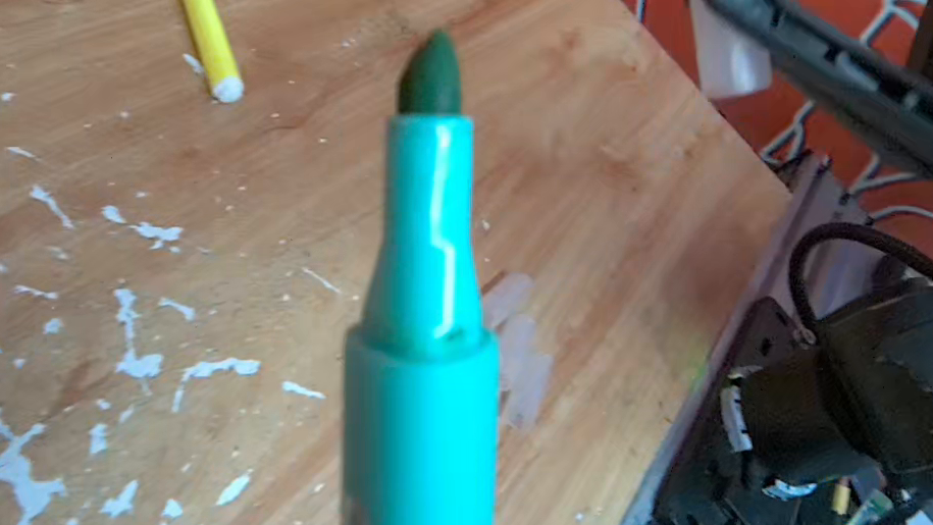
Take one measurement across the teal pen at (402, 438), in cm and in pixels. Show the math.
Actual span ~ 1.4 cm
Opposite edges: (345, 437), (496, 441)
Apparent span = sqrt((496 - 345)**2 + (441 - 437)**2) = 151 px
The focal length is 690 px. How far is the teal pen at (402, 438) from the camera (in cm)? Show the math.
Distance from the camera = focal length * actual span / apparent span = 690 * 1.4 / 151 = 6.4 cm
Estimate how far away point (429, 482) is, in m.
0.061
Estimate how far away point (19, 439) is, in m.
0.240
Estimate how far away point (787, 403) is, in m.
0.362
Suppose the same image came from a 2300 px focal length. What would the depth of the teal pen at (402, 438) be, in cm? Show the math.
Distance from the camera = focal length * actual span / apparent span = 2300 * 1.4 / 151 = 21.3 cm
